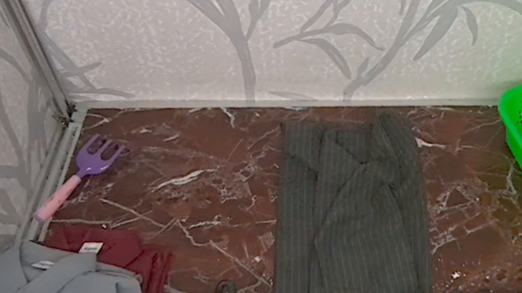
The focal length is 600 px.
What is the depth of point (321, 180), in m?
1.087
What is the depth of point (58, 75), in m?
1.215
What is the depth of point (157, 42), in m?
1.173
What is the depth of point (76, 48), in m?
1.173
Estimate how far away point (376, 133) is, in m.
1.138
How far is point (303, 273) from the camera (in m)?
0.989
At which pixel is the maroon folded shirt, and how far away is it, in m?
(63, 236), 1.025 m
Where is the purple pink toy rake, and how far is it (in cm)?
(96, 160), 114.2 cm
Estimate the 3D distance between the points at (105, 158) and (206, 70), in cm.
26.6
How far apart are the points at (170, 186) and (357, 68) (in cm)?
44.3
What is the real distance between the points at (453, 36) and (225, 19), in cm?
44.2
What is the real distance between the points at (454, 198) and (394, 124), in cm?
19.6
